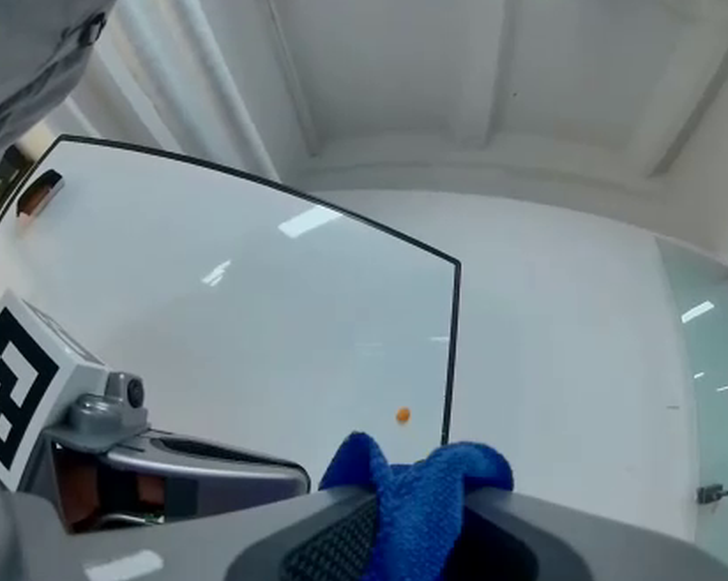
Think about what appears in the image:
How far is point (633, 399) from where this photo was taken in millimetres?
749

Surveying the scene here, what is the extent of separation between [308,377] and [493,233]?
4.053 feet

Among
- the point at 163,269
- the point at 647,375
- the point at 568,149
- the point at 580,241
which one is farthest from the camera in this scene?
the point at 568,149

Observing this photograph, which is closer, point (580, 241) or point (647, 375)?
point (647, 375)

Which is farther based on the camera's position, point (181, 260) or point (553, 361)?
point (553, 361)

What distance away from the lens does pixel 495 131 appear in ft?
6.153

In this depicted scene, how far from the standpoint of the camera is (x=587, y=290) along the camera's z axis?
1.062 metres

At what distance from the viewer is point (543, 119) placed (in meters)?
1.687

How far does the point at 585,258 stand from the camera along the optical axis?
1156mm

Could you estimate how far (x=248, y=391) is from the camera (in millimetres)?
473

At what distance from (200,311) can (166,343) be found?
88 mm

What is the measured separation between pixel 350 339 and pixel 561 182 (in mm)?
1884

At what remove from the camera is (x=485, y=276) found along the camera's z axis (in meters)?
1.201

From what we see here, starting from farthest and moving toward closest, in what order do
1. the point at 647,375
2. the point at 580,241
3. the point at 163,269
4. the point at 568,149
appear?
the point at 568,149 > the point at 580,241 > the point at 647,375 > the point at 163,269

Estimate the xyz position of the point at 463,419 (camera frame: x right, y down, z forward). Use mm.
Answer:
(377, 488, 889)

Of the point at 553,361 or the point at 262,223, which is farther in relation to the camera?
the point at 553,361

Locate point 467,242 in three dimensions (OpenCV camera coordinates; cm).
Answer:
(52.3, -26.0, 132.6)

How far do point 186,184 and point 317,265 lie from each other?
0.358 m

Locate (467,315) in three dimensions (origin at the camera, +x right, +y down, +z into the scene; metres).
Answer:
(0.452, 0.099, 1.113)

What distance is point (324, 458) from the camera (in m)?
0.455

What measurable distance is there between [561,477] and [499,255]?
3.486ft

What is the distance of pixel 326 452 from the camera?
461 mm

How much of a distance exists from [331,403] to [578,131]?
101.62 inches
